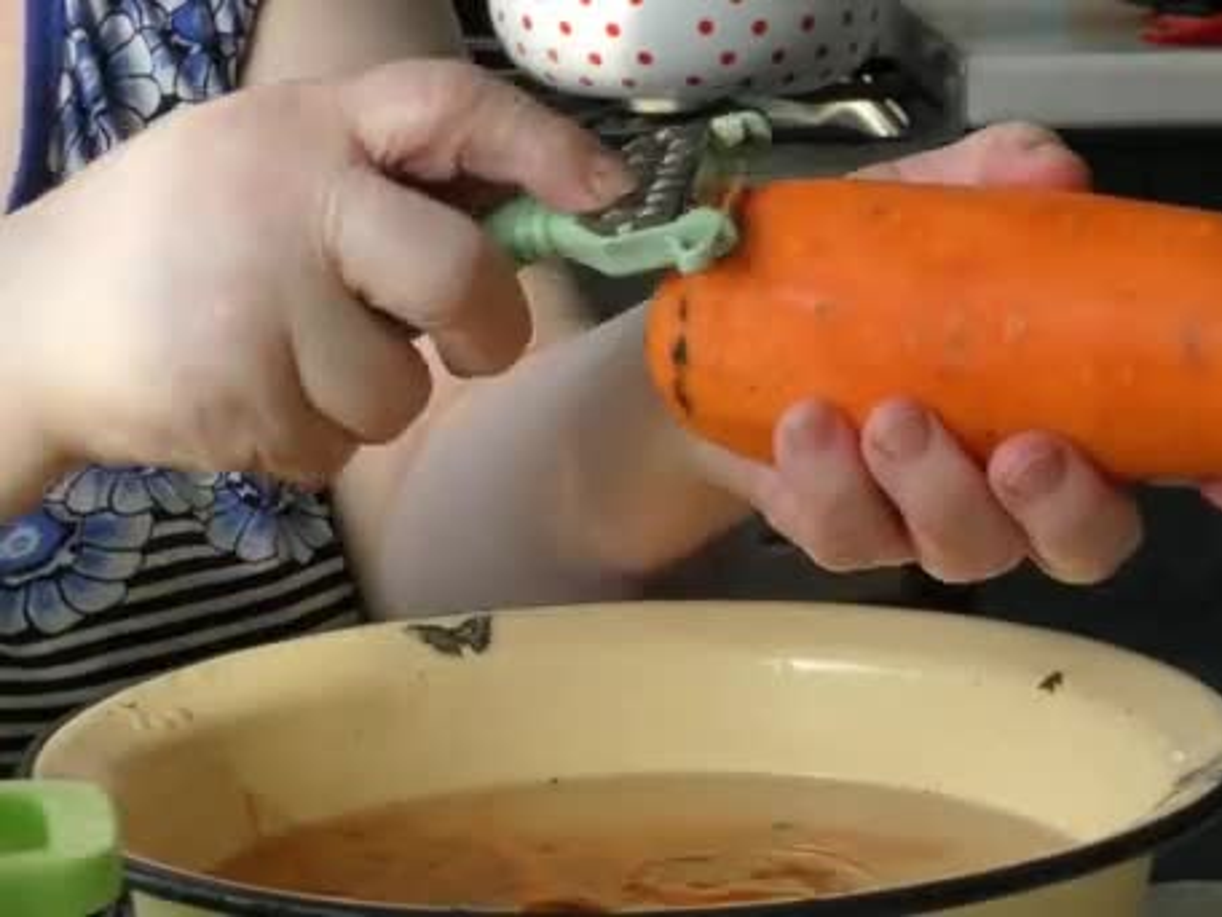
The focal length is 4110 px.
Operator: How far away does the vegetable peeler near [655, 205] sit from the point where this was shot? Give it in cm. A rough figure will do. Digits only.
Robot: 83
